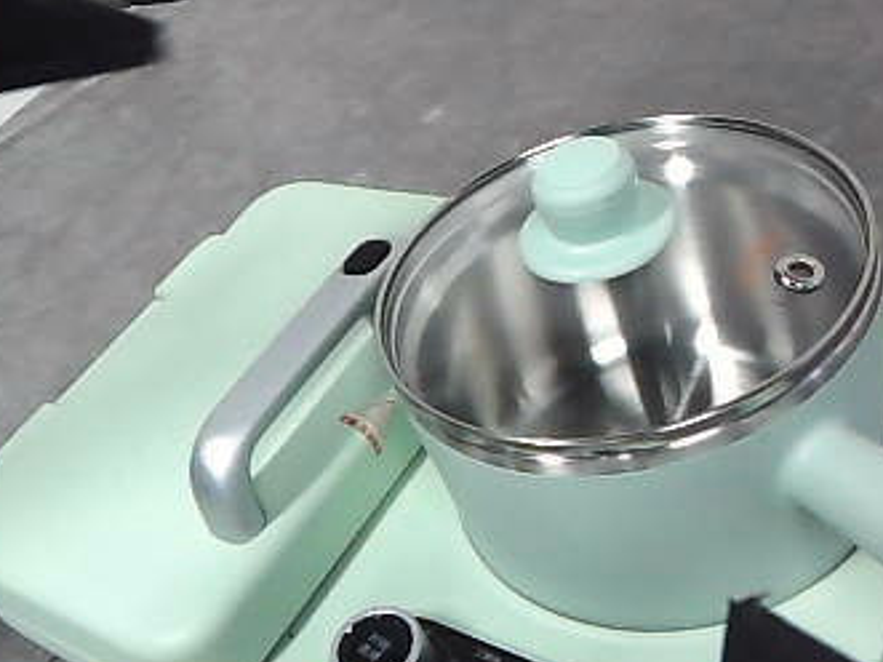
Could the gripper sweep through the whole left half of the photo and hit the silver handle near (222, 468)? yes
If something struck the silver handle on its left as seen in the photo, would the silver handle move toward the edge or the middle of the frame? the middle
